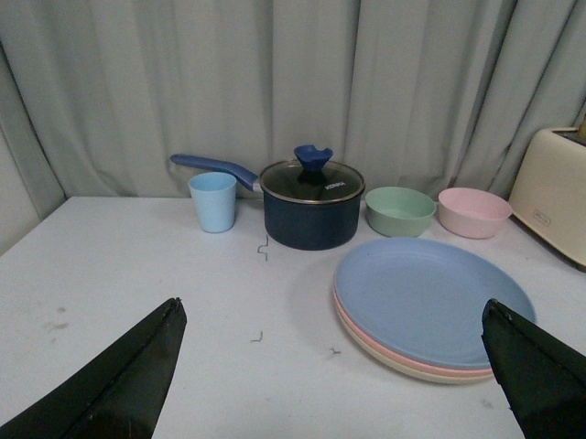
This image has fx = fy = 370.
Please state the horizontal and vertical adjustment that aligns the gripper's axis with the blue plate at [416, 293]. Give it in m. right by 0.153 m, down by 0.247 m
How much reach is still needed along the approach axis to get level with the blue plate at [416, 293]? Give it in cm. 29.1 cm
